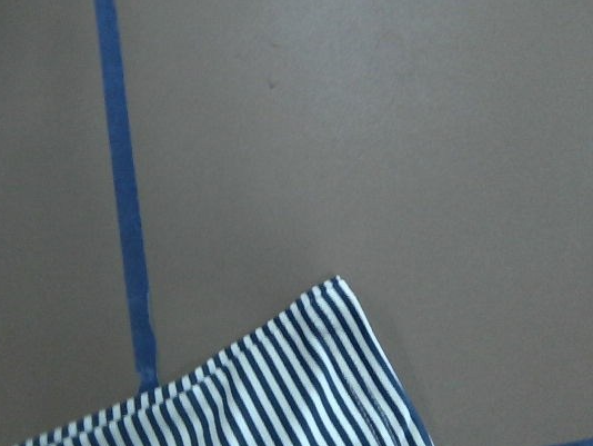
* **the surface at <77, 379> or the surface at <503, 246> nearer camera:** surface at <77, 379>
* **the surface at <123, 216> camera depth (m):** 0.224
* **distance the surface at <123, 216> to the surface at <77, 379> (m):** 0.070
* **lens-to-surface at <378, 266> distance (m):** 0.236
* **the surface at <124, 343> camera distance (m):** 0.215
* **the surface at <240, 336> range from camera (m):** 0.223
